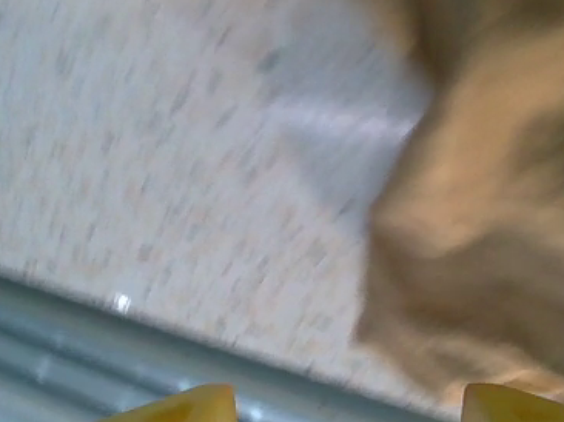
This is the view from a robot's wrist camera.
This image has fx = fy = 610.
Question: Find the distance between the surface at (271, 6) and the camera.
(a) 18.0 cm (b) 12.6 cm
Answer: b

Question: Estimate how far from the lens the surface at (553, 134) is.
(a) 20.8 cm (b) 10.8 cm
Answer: b

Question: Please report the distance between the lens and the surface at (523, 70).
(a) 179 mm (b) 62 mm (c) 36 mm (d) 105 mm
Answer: d

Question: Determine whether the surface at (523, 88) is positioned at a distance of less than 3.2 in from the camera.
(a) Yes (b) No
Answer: b

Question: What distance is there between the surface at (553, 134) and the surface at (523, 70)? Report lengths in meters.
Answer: 0.014 m

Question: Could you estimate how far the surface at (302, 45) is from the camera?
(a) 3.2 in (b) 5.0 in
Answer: b

